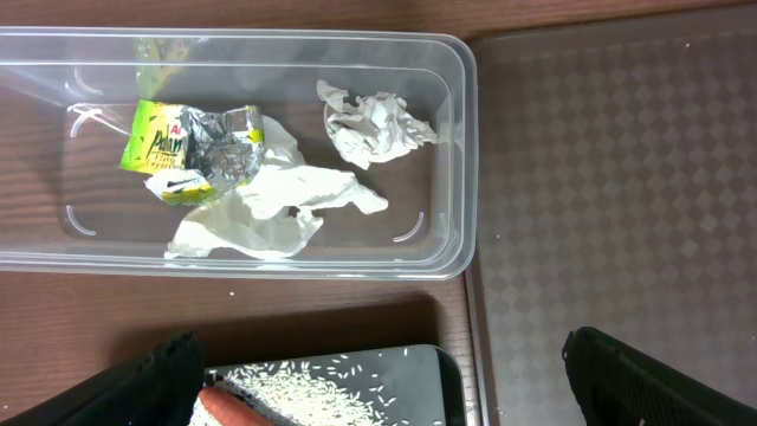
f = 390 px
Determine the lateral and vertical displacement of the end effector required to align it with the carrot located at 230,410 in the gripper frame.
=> Go 11.1 cm to the left and 18.1 cm down.
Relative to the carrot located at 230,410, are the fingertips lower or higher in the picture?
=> The fingertips are higher in the picture.
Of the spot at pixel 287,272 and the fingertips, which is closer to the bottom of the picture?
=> The fingertips are closer to the bottom edge than the spot at pixel 287,272.
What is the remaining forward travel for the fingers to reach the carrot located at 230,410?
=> Roughly 11.7 cm.
